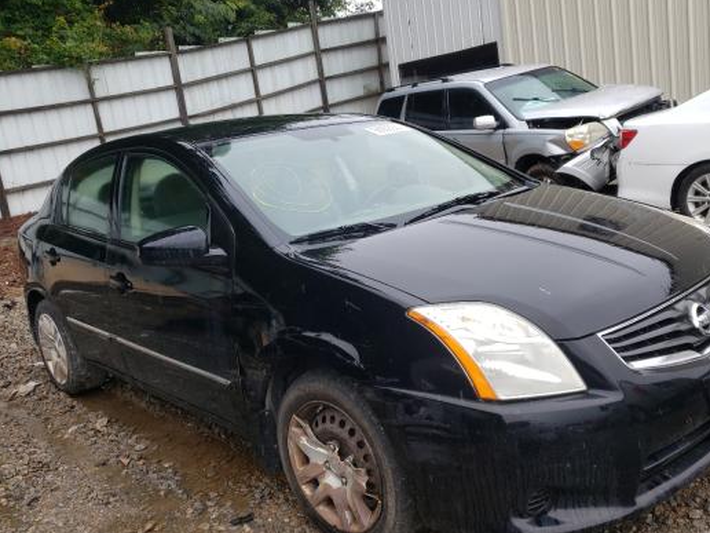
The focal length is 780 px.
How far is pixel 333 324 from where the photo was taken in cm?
259

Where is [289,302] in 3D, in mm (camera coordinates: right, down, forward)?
(-229, 126, 2763)

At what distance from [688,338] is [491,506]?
82cm

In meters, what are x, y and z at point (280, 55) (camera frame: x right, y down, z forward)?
(-1.45, -4.07, 15.23)

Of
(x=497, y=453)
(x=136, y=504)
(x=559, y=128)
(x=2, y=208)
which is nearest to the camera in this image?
(x=497, y=453)

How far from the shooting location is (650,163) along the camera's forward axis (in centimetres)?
636

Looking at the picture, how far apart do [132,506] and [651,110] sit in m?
6.67

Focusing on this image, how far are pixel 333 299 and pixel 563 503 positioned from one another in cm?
96

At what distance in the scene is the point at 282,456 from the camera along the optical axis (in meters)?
2.93

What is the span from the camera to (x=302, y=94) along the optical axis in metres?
15.7

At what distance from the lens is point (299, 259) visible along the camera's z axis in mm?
2838

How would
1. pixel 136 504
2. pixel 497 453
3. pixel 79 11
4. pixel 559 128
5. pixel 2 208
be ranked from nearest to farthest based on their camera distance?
pixel 497 453 < pixel 136 504 < pixel 559 128 < pixel 2 208 < pixel 79 11

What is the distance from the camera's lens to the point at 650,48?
10.7 meters

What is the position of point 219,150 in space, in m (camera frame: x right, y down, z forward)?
(-0.60, -0.51, 3.48)

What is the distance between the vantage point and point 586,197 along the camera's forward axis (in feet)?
11.3

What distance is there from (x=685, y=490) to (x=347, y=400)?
135 centimetres

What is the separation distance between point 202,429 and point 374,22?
13.8 metres

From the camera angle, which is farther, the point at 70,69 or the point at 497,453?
the point at 70,69

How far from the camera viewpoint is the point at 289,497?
326cm

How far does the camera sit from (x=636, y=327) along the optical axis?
235 cm

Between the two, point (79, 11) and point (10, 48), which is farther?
point (79, 11)

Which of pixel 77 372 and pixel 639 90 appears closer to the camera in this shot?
pixel 77 372

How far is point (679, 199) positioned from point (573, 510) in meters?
4.76
